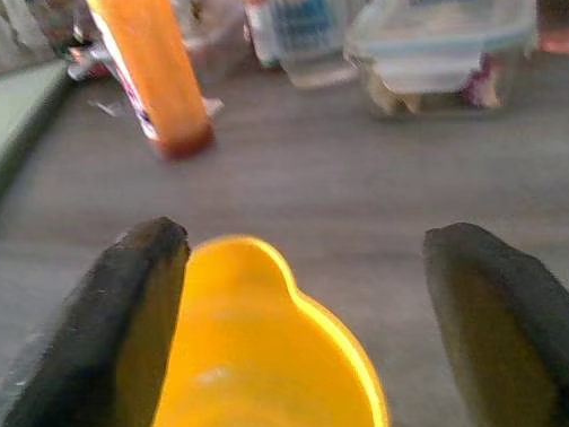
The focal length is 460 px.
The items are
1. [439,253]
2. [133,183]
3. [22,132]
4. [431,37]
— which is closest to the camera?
[439,253]

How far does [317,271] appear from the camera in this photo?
22.3cm

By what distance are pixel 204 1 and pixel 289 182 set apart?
0.21 m

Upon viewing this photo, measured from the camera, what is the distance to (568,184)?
0.23 metres

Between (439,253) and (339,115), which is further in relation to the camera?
(339,115)

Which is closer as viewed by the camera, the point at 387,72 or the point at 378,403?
the point at 378,403

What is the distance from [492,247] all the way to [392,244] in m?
0.15

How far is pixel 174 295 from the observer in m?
0.09

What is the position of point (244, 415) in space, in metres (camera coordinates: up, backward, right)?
(-0.077, -0.174, -0.015)

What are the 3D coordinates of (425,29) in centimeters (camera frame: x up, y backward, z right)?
(11.0, -27.7, 8.4)

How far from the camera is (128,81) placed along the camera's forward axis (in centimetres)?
30.0

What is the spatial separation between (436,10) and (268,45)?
0.521 feet

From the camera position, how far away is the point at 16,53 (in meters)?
0.80

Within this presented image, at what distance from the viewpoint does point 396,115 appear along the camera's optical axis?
30.8cm

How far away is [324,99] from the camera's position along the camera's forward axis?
357 millimetres

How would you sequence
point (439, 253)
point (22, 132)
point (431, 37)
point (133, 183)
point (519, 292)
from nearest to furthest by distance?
point (519, 292)
point (439, 253)
point (431, 37)
point (133, 183)
point (22, 132)

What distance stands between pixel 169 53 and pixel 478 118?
0.666 ft

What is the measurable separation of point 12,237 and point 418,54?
0.937 feet

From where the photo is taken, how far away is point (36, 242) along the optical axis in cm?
29.3

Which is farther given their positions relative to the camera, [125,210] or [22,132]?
[22,132]

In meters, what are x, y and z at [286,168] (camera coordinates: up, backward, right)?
(0.029, -0.298, 0.001)

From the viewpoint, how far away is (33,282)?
0.854ft

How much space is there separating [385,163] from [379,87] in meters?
0.05
